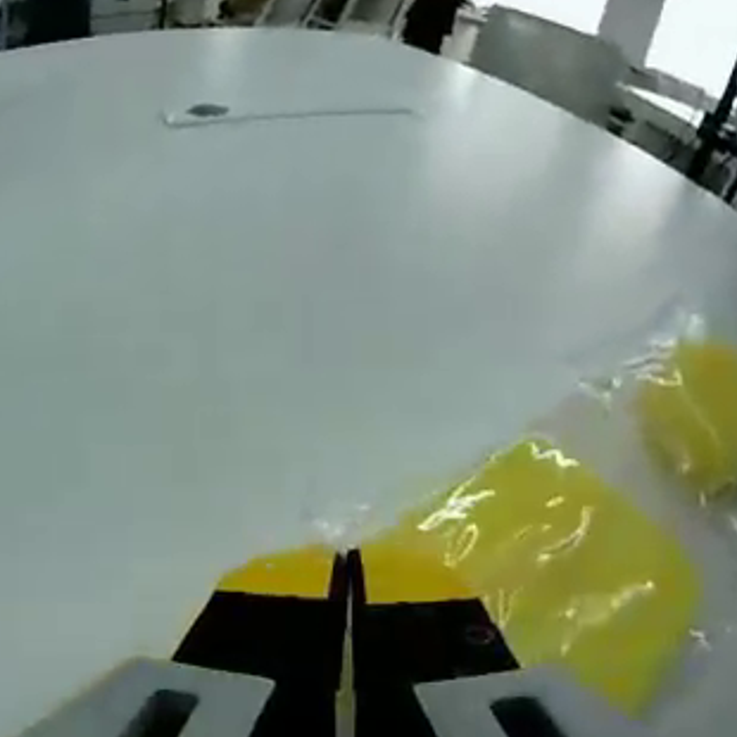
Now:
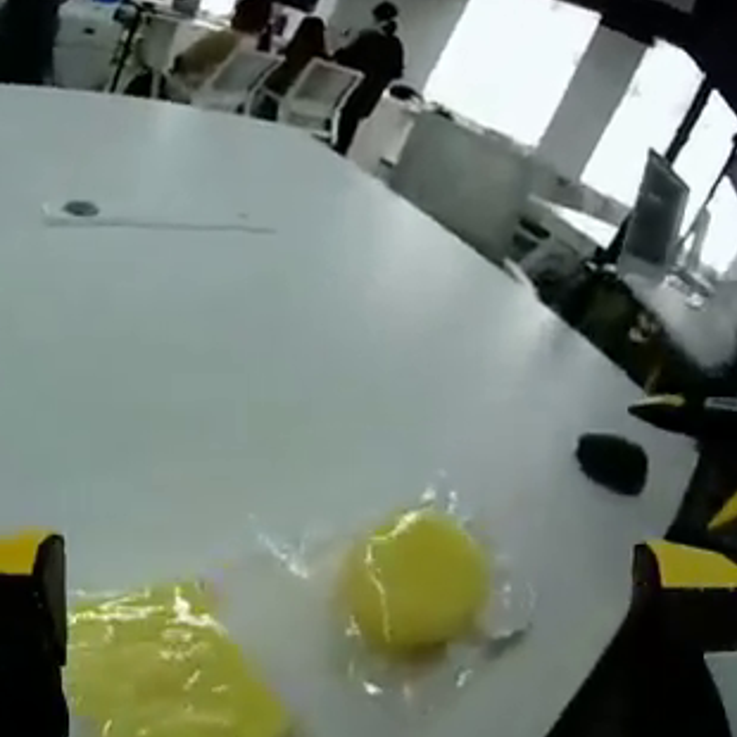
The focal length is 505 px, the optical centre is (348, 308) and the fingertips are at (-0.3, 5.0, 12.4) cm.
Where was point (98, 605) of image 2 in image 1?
[441, 504]
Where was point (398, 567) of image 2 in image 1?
[714, 387]
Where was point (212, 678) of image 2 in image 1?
[627, 540]
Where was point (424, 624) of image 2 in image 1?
out of view
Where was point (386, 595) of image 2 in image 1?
[710, 422]
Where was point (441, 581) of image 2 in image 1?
out of view
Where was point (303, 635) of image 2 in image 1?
[646, 479]
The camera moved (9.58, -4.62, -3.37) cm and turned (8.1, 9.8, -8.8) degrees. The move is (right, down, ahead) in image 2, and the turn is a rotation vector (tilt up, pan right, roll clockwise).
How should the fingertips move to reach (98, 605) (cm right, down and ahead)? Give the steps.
In image 1: (441, 504)
Lens distortion: too large to triangulate
Depth ≈ 15.2 cm
Right of the camera ≈ -9.6 cm
Down from the camera ≈ 11.4 cm
From the fingertips = (right, down, depth) − fingertips = (-9.6, 11.4, 15.2) − (-0.3, 5.0, 12.4) = (-9.3, 6.4, 2.8) cm
Would closing now pinch that exact spot? no
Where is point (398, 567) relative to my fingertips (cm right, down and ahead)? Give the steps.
In image 1: (714, 387)
Lens distortion: too large to triangulate
Depth ≈ 23.2 cm
Right of the camera ≈ 2.5 cm
Down from the camera ≈ 13.1 cm
From the fingertips = (right, down, depth) − fingertips = (2.5, 13.1, 23.2) − (-0.3, 5.0, 12.4) = (2.8, 8.1, 10.8) cm
Would closing now pinch that exact spot? no
